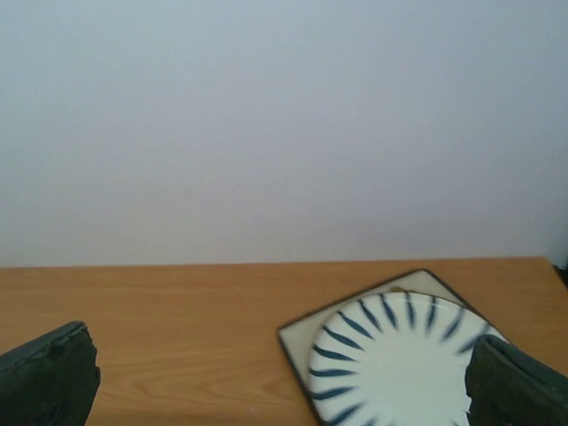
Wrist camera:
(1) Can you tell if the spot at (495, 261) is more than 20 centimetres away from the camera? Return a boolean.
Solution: True
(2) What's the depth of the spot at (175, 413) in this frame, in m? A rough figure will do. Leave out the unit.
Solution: 0.39
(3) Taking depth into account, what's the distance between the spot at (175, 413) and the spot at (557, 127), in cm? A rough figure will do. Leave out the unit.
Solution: 50
